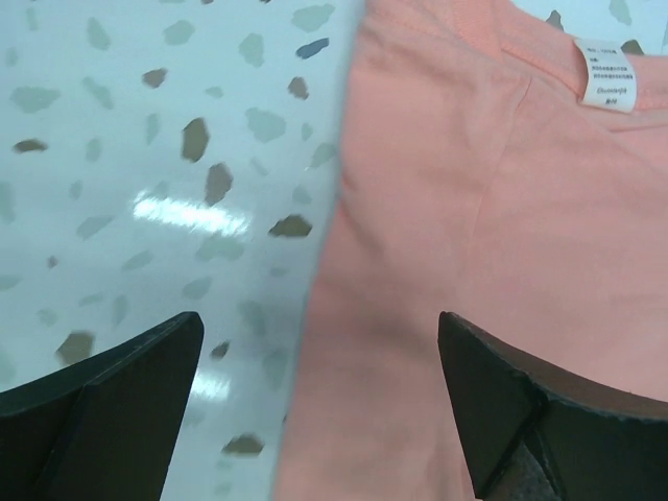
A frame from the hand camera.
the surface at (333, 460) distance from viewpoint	19.5 centimetres
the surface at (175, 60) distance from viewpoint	18.7 centimetres
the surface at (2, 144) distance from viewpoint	18.5 centimetres
